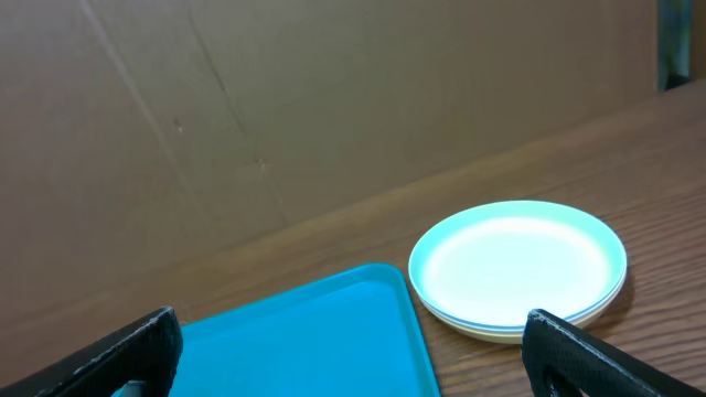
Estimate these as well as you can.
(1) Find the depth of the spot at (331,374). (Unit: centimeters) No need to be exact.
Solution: Close to 32 centimeters.
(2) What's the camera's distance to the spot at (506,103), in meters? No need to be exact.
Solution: 0.58 meters, roughly.
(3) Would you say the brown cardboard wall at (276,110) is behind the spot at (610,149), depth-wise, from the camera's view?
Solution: Yes
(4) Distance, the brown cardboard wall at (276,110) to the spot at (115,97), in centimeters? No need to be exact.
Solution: 26 centimeters
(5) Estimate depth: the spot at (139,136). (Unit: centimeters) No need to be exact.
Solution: Approximately 60 centimeters.
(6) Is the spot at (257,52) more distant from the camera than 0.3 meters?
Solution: Yes
